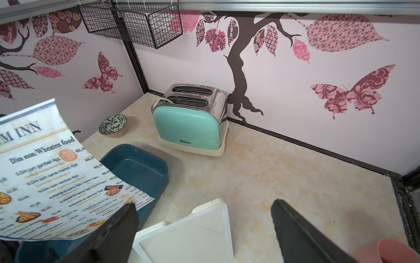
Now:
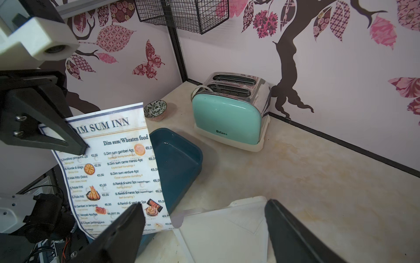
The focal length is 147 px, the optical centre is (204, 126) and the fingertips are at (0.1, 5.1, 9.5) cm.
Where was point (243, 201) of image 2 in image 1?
[203, 206]
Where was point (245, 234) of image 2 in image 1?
[212, 236]
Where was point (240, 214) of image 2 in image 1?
[209, 218]
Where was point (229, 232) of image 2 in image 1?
[195, 238]
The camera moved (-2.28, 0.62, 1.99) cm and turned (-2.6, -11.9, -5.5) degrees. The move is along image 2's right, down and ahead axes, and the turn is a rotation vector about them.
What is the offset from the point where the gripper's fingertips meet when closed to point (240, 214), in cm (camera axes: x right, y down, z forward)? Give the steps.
Same point in image 1: (209, 218)
Lens distortion: small
With the camera's turn undone = (209, 218) rotated by (2.6, 11.9, 5.5) degrees = (231, 212)
Disparity in x = 231 − 240 = -9 px, too small to triangulate
Depth ≈ 24.8 cm
Right of the camera ≈ 6.0 cm
Down from the camera ≈ 13.9 cm
Offset = (right, down, depth) − fingertips = (6.0, 13.9, 24.8) − (0.1, 5.1, 9.5) = (5.9, 8.8, 15.3) cm
Between the fingers? no
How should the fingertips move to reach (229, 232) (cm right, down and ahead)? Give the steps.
Same point in image 1: (195, 238)
Lens distortion: small, but non-square pixels can throw off triangulation
Depth ≈ 27.0 cm
Right of the camera ≈ 4.5 cm
Down from the camera ≈ 18.2 cm
Offset = (right, down, depth) − fingertips = (4.5, 18.2, 27.0) − (0.1, 5.1, 9.5) = (4.4, 13.1, 17.5) cm
Between the fingers? no
